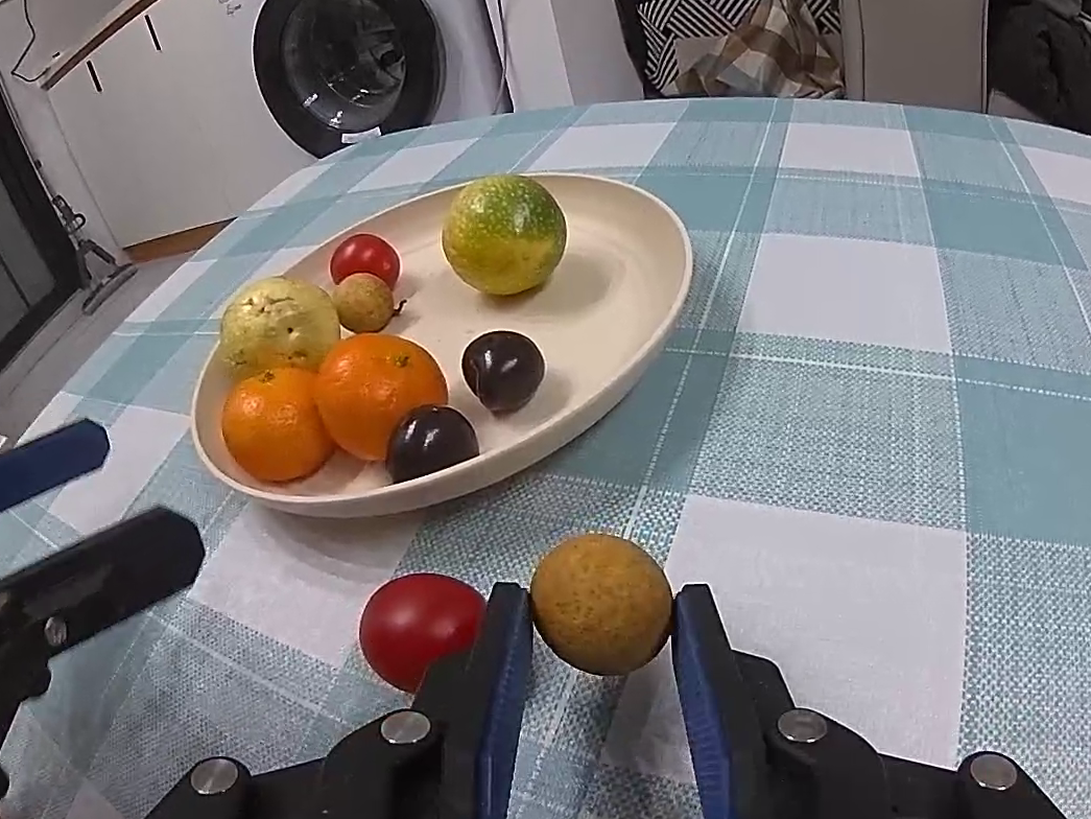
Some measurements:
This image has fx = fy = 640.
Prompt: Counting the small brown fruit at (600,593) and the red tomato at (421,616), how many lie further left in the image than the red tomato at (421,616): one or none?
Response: None

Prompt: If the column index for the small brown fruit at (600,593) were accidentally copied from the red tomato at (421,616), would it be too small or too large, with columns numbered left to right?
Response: Too small

